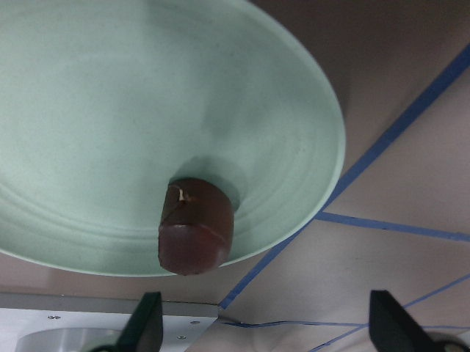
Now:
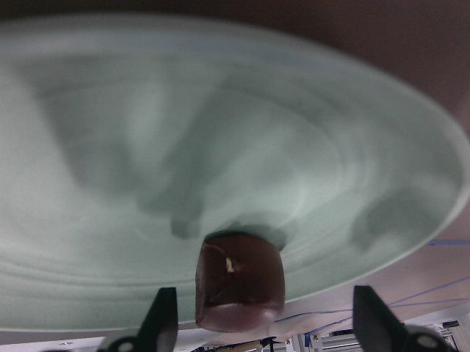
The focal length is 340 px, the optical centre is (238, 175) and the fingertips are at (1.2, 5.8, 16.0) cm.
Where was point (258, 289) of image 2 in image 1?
[204, 217]
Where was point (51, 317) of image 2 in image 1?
[40, 250]
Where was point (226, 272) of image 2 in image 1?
[178, 200]
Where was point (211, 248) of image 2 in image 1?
[171, 187]
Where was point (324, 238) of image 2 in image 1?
[270, 197]
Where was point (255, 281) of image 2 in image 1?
[202, 209]
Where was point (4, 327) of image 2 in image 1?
[2, 249]
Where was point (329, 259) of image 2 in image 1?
[275, 216]
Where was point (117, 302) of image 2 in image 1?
[98, 250]
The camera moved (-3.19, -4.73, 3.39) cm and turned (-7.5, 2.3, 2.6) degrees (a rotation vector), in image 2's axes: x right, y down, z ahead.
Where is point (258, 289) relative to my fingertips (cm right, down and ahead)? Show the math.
In image 1: (204, 217)
Lens distortion: small
With the camera's turn undone = (204, 217) rotated by (7.5, -2.3, -2.6) degrees = (191, 174)
Shift in y = 174 - 289 = -115 px
Pixels from centre = 174 - 175 = -1 px
Depth = (focal length × move down - pixels from centre × move ahead) / shift = (340 × (-4.73) - (-1) × 3.39) / (-115) = (-1608.2 - (-3.39)) / (-115) = -1604.81 / (-115) = 14.0 cm
Right of the camera = (x - centre x) × depth / focal length = (258 - 238) × 14.0 / 340 = 0.8 cm
Down from the camera = (y - centre y) × depth / focal length = (289 - 175) × 14.0 / 340 = 4.7 cm
From the fingertips = (right, down, depth) - fingertips = (0.8, 4.7, 14.0) - (1.2, 5.8, 16.0) = (-0.4, -1.1, -2.0) cm
Would closing now pinch that exact spot? maybe
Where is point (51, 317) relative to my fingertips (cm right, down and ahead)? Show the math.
In image 1: (40, 250)
Lens distortion: small
With the camera's turn undone = (40, 250) rotated by (7.5, -2.3, -2.6) degrees = (29, 215)
Shift in y = 215 - 317 = -102 px
Pixels from centre = 215 - 175 = 40 px
Depth = (focal length × move down - pixels from centre × move ahead) / shift = (340 × (-4.73) - 40 × 3.39) / (-102) = (-1608.2 - 135.6) / (-102) = -1743.8 / (-102) = 17.1 cm
Right of the camera = (x - centre x) × depth / focal length = (51 - 238) × 17.1 / 340 = -9.4 cm
Down from the camera = (y - centre y) × depth / focal length = (317 - 175) × 17.1 / 340 = 7.1 cm
From the fingertips = (right, down, depth) - fingertips = (-9.4, 7.1, 17.1) - (1.2, 5.8, 16.0) = (-10.6, 1.3, 1.1) cm
Would closing now pinch that exact spot? no
